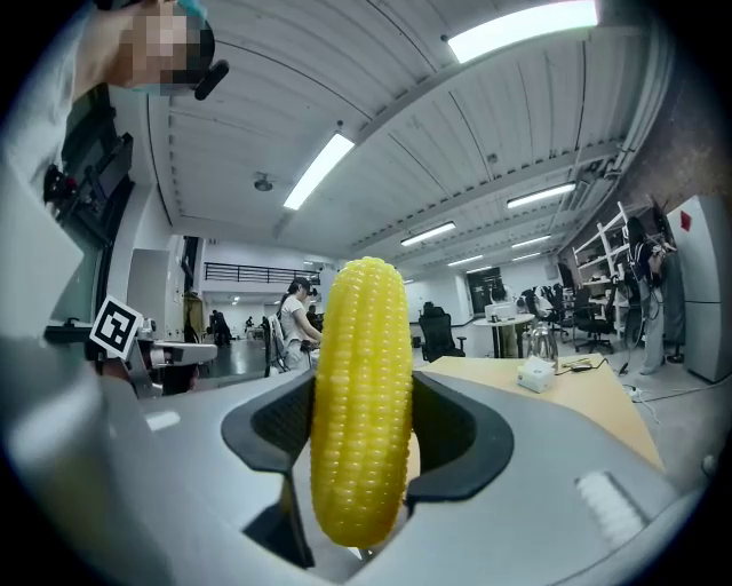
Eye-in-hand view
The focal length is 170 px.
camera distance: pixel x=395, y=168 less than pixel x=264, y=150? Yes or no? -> no
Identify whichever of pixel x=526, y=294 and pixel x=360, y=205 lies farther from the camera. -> That would be pixel x=526, y=294.
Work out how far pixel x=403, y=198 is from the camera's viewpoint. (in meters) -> Somewhere near 2.62 meters.
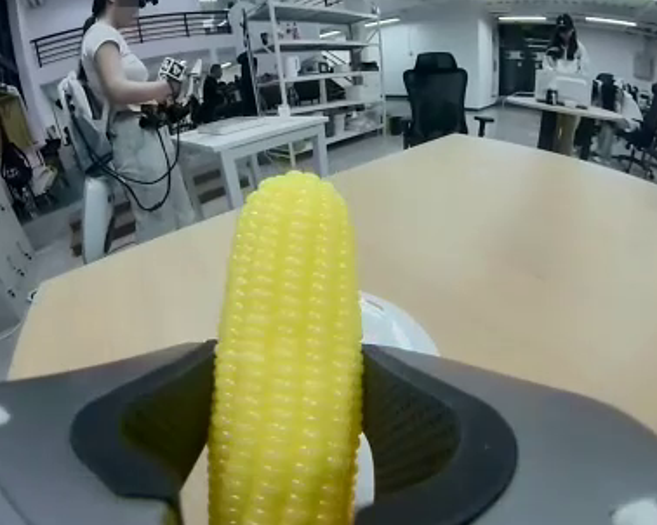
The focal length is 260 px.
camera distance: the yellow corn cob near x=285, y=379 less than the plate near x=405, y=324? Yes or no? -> yes
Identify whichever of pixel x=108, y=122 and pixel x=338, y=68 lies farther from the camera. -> That would be pixel x=338, y=68.
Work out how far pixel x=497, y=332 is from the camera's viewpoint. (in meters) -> Somewhere near 0.20 meters.
